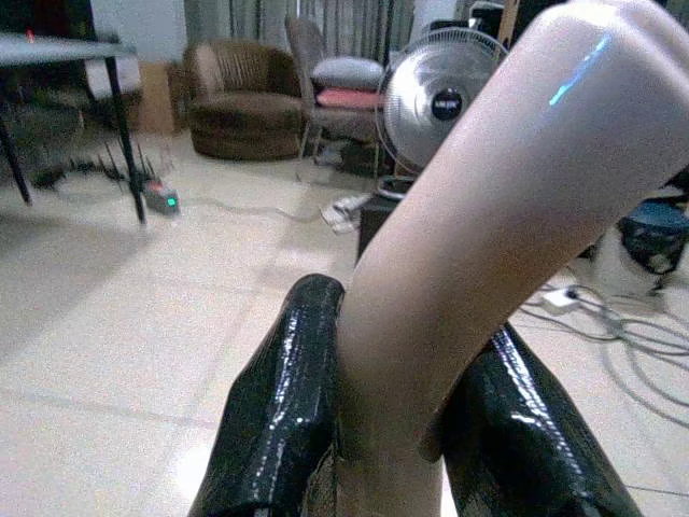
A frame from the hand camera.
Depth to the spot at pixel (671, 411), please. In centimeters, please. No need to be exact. I'd estimate 103 cm.
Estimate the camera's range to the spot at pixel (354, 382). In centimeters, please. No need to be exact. I'd estimate 7 cm.
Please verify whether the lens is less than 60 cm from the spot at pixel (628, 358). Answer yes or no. no
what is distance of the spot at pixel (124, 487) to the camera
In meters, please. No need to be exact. About 0.81 m.
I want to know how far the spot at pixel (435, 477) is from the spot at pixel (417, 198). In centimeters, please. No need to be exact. Looks like 5 cm.
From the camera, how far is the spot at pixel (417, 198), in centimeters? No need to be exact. Maybe 6 cm.
